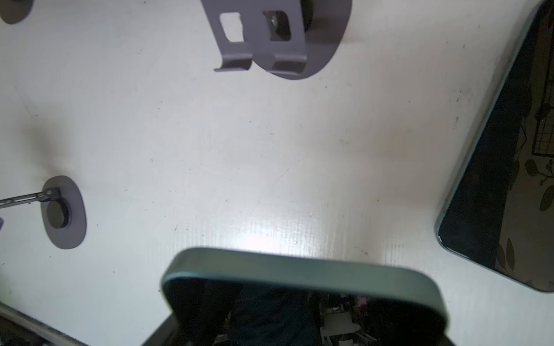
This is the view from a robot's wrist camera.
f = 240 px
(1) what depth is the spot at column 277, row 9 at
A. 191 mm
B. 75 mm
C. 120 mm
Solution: C
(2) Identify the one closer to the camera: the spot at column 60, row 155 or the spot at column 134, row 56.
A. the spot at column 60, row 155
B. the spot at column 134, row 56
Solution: B
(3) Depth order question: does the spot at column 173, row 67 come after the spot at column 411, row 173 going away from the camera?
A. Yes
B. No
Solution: A
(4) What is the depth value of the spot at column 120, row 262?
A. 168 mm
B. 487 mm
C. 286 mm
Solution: C
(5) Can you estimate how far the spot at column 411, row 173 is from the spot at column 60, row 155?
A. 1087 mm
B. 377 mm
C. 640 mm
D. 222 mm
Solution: B
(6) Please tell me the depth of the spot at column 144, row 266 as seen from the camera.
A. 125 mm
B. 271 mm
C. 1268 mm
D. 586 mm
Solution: B
